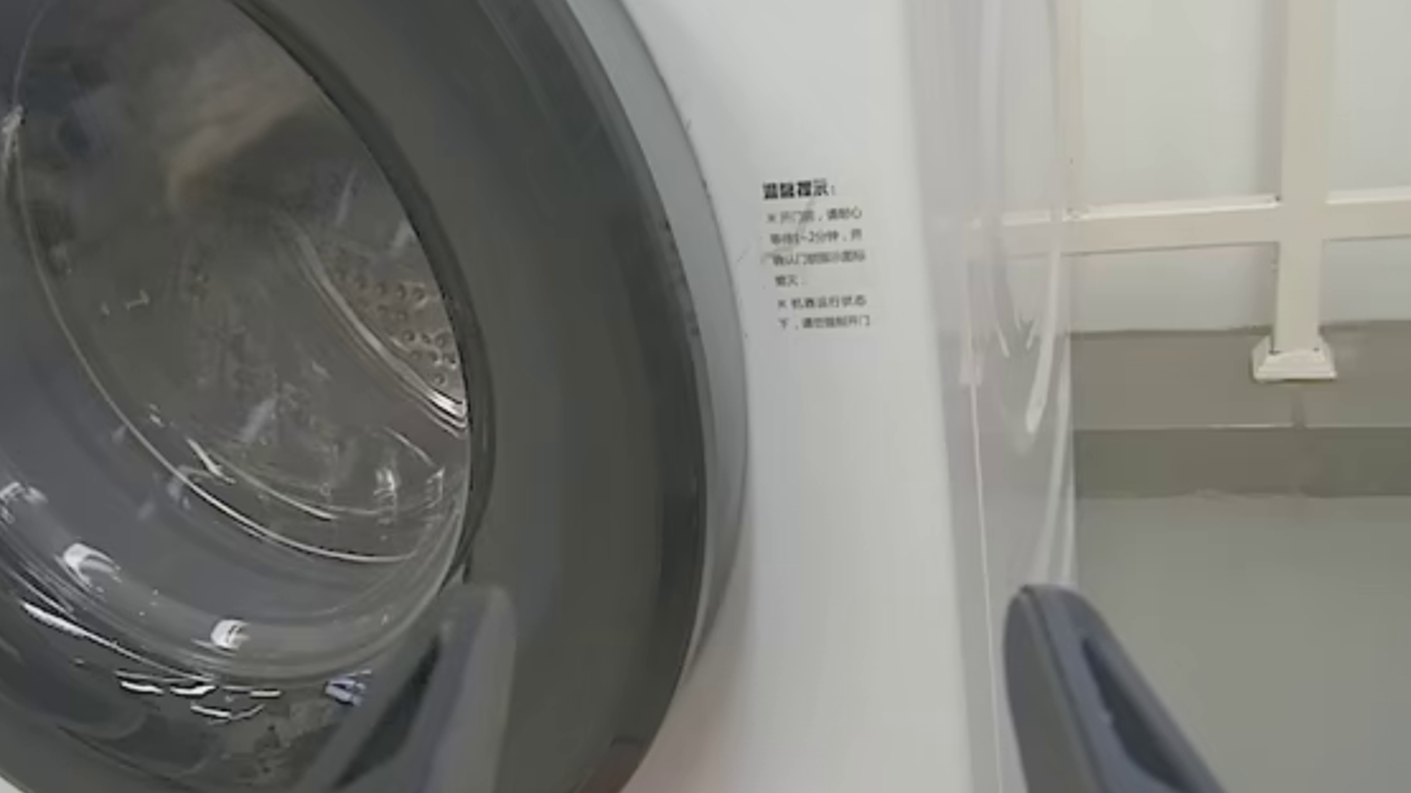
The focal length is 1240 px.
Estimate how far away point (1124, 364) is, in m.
1.095
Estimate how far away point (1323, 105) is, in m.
0.951
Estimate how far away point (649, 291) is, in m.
0.328
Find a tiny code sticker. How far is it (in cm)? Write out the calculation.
Position in the image: (814, 214)
Edge pixels: (814, 176), (823, 331)
Size in the image = √((823 - 814)² + (331 - 176)²) = 155 px
Actual size ≈ 4.4 cm
Distance from the camera = focal length × actual size / size in the image = 1240 × 4.4 / 155 = 35.2 cm
